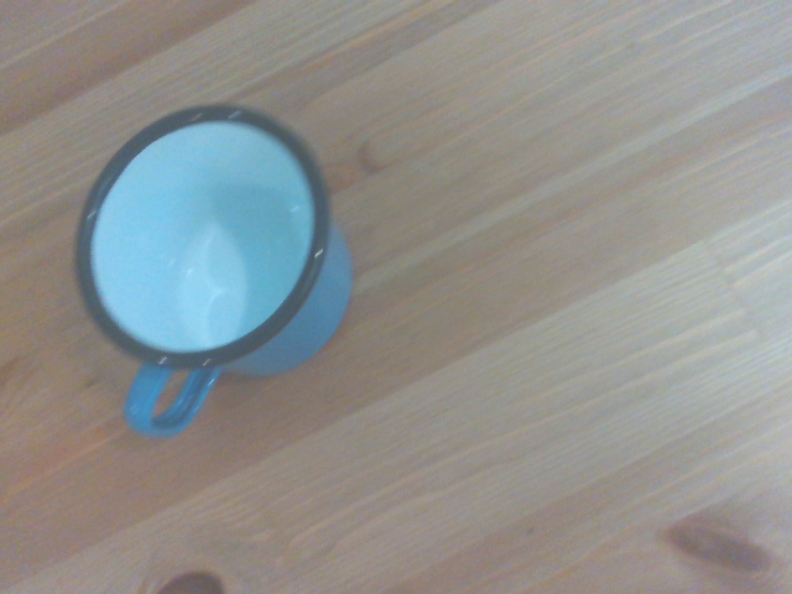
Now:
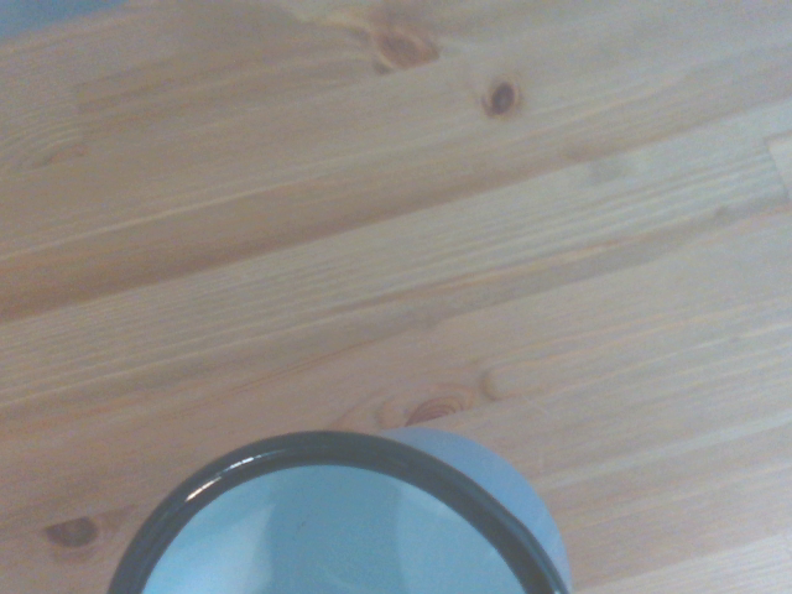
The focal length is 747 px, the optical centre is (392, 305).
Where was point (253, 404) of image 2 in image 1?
hidden
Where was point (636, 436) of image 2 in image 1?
[534, 173]
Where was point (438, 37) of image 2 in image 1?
out of view
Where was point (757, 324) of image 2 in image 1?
[653, 24]
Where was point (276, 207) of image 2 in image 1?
[125, 21]
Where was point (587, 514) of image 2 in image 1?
[491, 264]
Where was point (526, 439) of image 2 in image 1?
[418, 202]
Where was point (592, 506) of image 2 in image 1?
[495, 255]
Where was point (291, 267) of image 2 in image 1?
[150, 79]
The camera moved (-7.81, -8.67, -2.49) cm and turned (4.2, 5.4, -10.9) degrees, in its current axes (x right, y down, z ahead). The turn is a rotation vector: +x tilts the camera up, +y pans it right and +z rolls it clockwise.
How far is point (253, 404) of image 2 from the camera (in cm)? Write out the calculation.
In image 1: hidden, so can't triangulate
Estimated depth ~ 37.0 cm
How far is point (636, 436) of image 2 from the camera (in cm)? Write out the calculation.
In image 1: (534, 173)
Lens distortion: small
Corrected for the turn = (534, 173) rotated by (-4.2, -5.4, 10.9) degrees = (478, 252)
Shift in y = 252 - 436 = -184 px
Pixels from centre = 252 - 305 = -53 px
Depth = (focal length * move down - pixels from centre * move ahead) / shift = (747 * (-8.67) - (-53) * (-2.49)) / (-184) = (-6476.49 - 131.97) / (-184) = -6608.46 / (-184) = 35.9 cm
